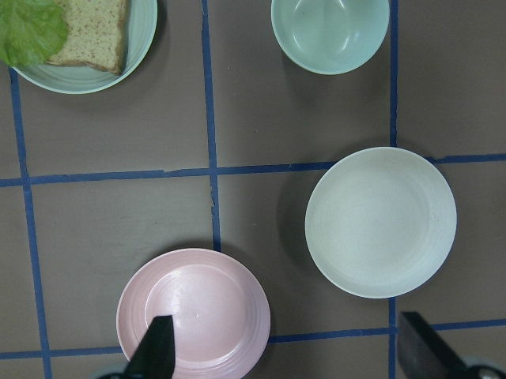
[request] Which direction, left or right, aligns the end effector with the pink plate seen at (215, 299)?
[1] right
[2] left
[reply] [2] left
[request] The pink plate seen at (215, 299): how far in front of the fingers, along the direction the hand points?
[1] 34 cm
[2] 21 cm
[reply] [1] 34 cm
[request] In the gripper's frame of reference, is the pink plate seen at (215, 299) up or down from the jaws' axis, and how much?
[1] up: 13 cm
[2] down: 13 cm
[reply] [2] down: 13 cm
